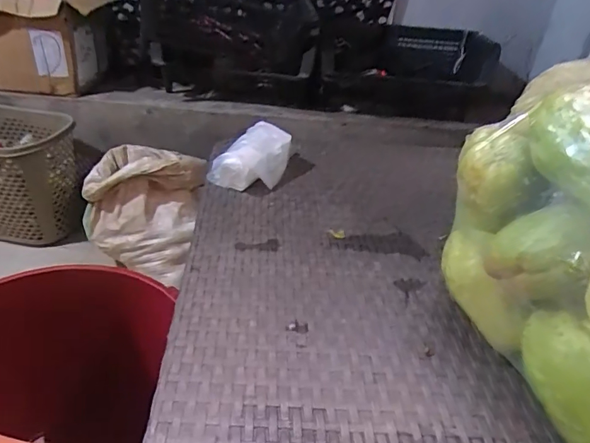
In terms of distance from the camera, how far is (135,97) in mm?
1576

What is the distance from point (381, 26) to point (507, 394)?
1.452 meters

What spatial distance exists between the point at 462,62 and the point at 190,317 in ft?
4.896

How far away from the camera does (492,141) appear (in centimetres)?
40.8

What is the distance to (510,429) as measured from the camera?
1.320 feet

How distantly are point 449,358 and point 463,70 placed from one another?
4.634 feet

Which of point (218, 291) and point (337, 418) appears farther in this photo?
point (218, 291)

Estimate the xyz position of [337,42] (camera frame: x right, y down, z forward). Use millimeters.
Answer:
(139, -596, 1544)

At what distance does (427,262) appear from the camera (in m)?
0.567

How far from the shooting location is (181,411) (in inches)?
15.01

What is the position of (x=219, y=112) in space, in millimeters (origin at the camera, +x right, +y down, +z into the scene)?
(-260, -374, 1562)

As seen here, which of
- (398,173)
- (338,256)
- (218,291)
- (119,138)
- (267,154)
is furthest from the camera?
(119,138)

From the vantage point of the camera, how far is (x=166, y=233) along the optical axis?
4.358ft

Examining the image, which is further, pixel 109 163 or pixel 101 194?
pixel 109 163

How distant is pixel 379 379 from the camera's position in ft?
1.407

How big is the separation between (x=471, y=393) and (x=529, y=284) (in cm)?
12.1

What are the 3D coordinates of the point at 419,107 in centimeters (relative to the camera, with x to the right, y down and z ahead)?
(41.8, -38.5, 159.1)

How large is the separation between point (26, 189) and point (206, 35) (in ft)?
2.532

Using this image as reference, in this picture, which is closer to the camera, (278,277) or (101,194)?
(278,277)

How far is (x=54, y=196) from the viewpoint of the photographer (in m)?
1.408

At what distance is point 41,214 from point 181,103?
591 millimetres

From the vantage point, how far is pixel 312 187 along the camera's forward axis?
0.686m

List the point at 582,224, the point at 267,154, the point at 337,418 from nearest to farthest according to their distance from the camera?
the point at 582,224 → the point at 337,418 → the point at 267,154
